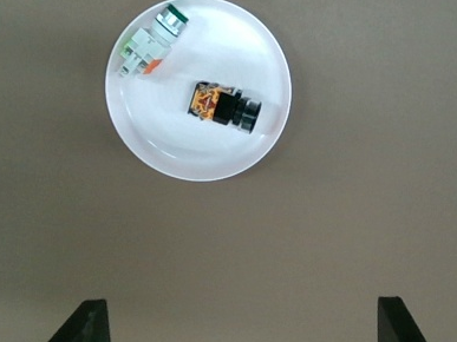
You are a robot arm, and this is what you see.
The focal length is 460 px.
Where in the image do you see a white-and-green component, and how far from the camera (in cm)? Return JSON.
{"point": [145, 44], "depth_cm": 42}
